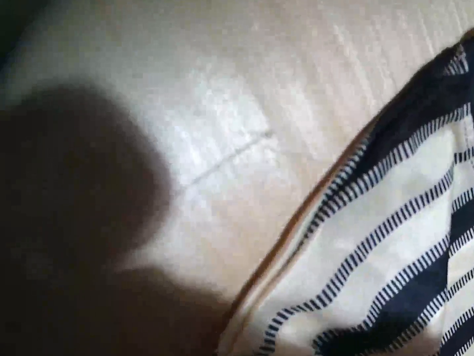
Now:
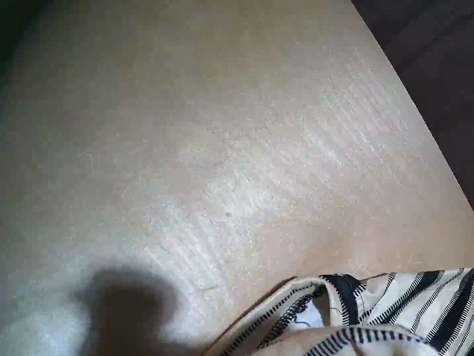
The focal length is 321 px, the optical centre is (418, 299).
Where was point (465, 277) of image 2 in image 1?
out of view
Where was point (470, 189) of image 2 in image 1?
out of view
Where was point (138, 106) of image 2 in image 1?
out of view
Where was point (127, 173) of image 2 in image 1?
out of view
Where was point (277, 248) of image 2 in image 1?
out of view
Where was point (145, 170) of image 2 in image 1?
out of view
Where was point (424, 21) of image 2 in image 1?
out of view
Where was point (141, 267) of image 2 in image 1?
out of view
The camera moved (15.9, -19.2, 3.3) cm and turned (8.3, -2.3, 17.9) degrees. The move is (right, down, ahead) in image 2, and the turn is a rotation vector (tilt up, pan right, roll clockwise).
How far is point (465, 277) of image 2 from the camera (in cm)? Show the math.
Same point in image 1: out of view, so can't triangulate
Depth by eye ≈ 30.7 cm
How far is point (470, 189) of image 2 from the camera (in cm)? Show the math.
Same point in image 1: out of view, so can't triangulate
Depth by eye ≈ 91.9 cm
